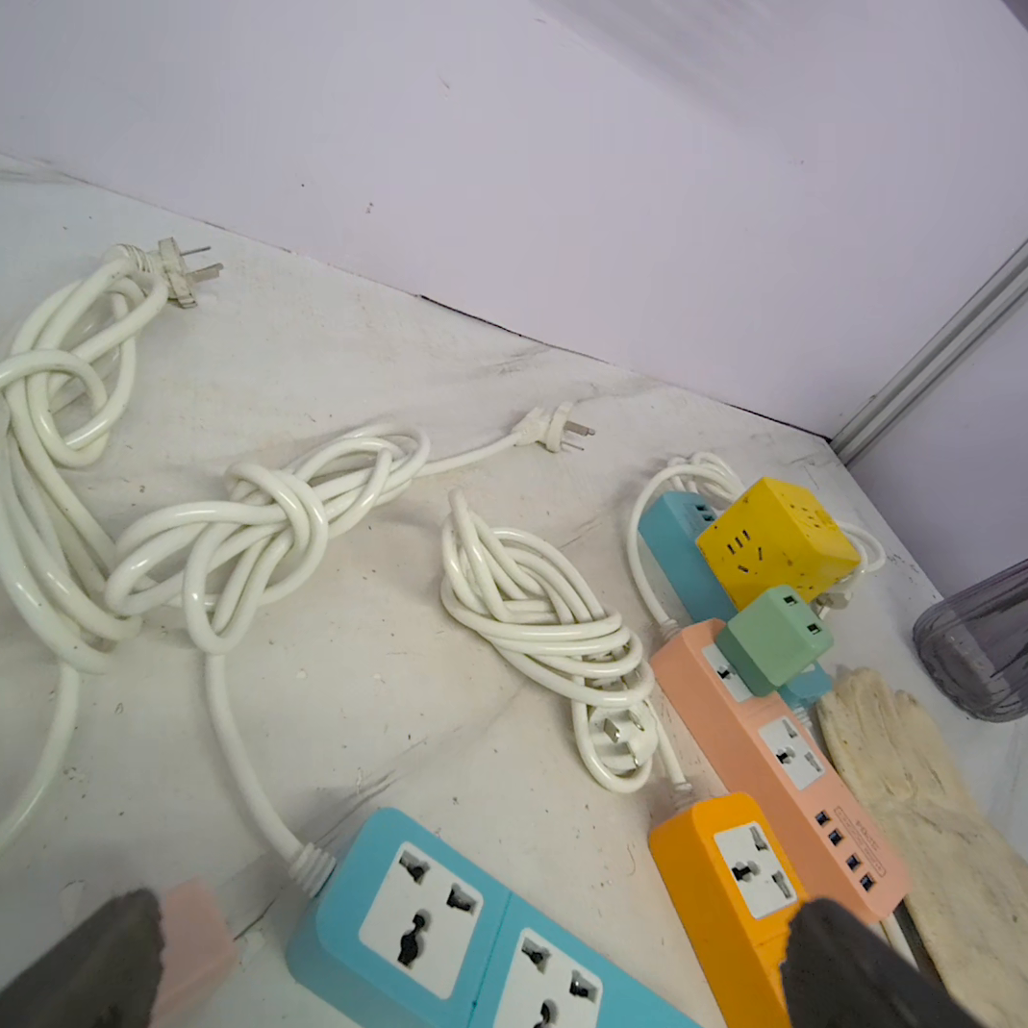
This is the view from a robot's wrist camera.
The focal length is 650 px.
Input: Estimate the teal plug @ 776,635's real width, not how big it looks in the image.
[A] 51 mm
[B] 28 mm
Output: [A]
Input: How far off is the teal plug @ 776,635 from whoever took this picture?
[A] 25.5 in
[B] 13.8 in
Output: [B]
